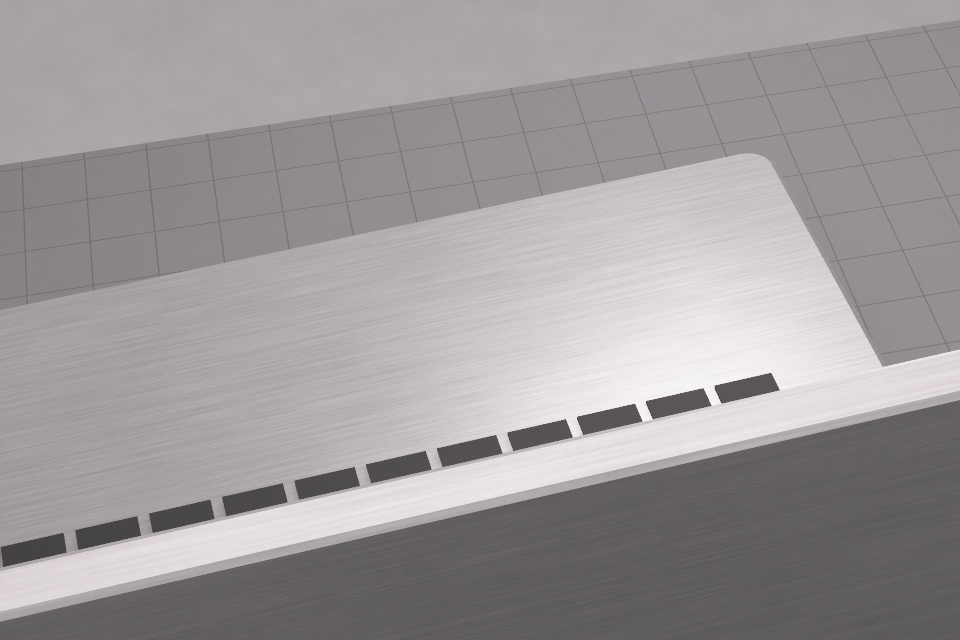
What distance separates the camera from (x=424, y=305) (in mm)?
609

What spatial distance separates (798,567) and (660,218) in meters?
0.283

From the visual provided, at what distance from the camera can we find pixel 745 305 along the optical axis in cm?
60.2

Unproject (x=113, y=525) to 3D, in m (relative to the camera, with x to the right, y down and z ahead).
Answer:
(-0.093, 0.052, 0.556)

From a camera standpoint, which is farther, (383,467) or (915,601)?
(383,467)

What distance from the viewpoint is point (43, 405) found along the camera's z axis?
589mm

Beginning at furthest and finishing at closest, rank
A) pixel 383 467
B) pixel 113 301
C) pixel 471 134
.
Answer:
pixel 471 134 → pixel 113 301 → pixel 383 467

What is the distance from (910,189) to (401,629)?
1.168ft

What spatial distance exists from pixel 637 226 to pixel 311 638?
12.43 inches

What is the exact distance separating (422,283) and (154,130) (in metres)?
1.224

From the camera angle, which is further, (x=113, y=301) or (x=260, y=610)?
(x=113, y=301)

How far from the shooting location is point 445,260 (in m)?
0.621

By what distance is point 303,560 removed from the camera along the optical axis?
1.002ft

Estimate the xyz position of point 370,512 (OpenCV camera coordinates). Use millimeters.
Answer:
(-15, 27, 305)

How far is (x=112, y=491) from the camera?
566mm

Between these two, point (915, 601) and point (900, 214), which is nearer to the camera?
point (915, 601)

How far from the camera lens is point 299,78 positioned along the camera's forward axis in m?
1.842

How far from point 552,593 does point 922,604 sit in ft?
0.268

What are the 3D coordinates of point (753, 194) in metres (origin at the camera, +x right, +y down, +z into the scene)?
(0.080, -0.036, 0.634)

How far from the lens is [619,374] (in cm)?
58.6

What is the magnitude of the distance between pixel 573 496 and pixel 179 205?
37.2cm

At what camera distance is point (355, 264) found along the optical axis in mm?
622

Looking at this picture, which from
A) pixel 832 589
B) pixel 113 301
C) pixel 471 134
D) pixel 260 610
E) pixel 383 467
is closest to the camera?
pixel 260 610
